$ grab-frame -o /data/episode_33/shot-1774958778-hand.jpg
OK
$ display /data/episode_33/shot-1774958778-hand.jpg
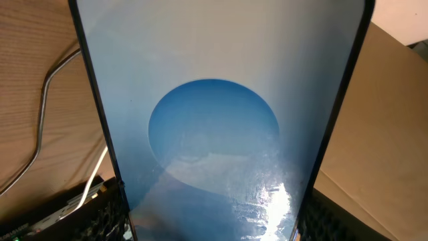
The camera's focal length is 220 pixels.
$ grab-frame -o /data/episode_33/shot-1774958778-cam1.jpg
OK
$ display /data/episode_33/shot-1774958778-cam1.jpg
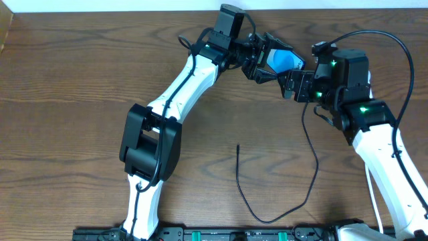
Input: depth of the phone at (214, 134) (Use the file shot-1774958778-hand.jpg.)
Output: 73mm.
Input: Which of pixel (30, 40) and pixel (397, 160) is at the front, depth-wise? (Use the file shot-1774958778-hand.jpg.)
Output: Pixel (30, 40).
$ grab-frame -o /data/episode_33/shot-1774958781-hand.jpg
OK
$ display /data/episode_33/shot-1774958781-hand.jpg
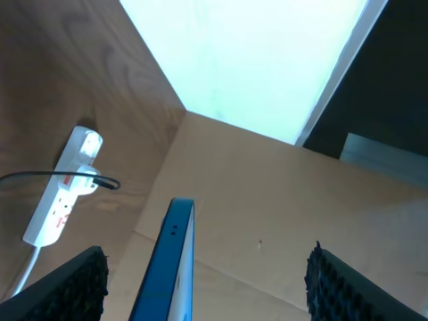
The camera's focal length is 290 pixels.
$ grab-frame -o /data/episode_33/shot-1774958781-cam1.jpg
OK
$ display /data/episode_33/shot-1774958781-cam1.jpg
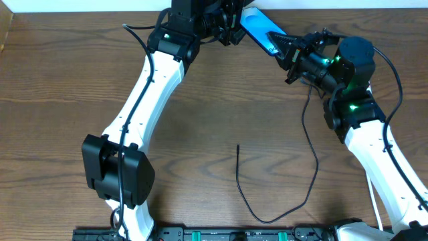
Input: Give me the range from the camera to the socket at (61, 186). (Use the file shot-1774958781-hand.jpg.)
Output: 448mm.
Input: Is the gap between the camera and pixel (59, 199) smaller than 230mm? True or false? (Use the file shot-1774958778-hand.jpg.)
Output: False.
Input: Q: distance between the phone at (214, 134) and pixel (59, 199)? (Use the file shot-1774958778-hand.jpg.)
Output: 523mm.
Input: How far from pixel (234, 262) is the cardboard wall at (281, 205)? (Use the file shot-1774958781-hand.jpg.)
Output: 204mm.
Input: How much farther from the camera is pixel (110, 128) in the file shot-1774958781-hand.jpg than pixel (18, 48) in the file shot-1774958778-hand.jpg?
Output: 395mm.
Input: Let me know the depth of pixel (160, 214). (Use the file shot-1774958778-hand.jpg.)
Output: 90mm.
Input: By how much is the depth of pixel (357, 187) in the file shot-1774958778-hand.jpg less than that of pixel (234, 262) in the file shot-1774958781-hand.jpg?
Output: 138mm.
